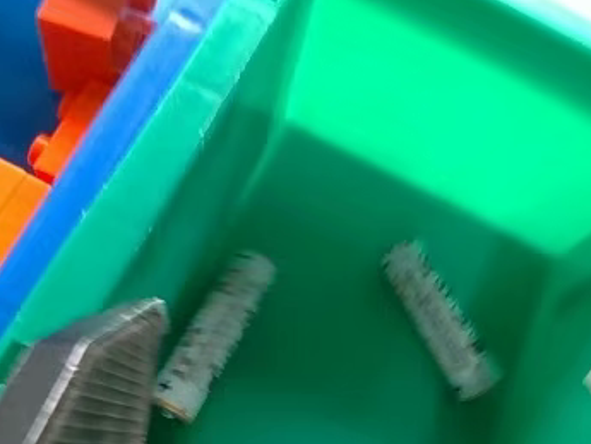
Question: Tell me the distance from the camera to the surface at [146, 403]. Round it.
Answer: 9 cm.

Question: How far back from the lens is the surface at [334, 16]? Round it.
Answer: 18 cm.

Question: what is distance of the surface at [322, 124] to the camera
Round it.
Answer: 22 cm.

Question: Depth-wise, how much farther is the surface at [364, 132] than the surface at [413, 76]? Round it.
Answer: 3 cm.

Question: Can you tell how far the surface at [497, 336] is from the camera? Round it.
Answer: 20 cm.

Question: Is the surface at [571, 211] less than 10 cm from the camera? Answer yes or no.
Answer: No.

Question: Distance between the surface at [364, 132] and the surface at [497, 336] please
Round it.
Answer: 7 cm.

